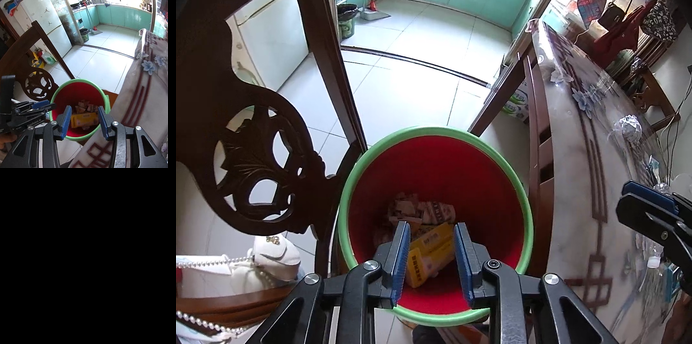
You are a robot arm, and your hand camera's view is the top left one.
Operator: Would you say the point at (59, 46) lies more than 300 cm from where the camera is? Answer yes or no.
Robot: No.
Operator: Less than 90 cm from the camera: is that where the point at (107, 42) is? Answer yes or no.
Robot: No.
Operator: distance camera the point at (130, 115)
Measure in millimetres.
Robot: Approximately 159 mm.
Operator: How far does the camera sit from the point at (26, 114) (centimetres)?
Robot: Approximately 12.1 cm.
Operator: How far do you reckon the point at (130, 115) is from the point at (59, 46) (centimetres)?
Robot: Approximately 154.5 cm.
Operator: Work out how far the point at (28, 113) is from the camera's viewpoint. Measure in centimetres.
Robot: Approximately 12.3 cm.
